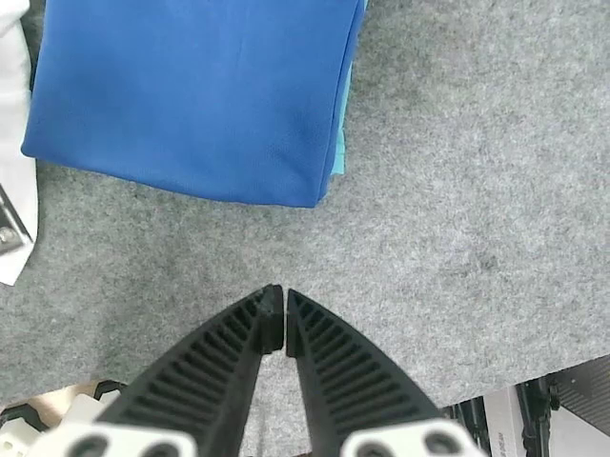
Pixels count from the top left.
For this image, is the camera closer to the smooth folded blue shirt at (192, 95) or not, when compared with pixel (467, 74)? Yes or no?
Yes
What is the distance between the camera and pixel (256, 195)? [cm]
Approximately 21.3 cm
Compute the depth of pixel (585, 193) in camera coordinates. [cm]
Approximately 31.6 cm
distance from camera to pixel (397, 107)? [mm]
Approximately 274 mm
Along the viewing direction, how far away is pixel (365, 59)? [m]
Approximately 0.264 m
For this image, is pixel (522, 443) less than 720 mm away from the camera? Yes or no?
No
